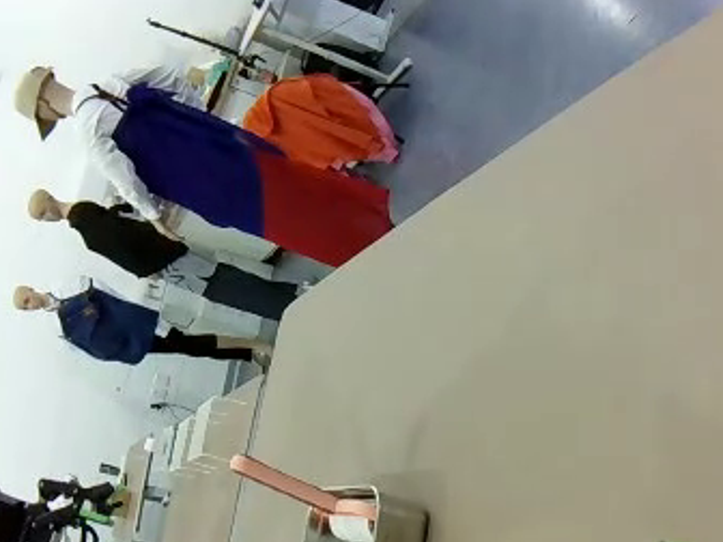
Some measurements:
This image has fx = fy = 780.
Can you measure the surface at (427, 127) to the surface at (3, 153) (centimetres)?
272.8 centimetres

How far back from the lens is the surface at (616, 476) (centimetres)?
47.2 centimetres

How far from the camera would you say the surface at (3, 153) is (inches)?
177.7 inches

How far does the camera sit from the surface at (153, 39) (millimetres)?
4405 millimetres

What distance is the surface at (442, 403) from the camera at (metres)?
0.728 metres

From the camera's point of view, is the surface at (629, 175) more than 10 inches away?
yes

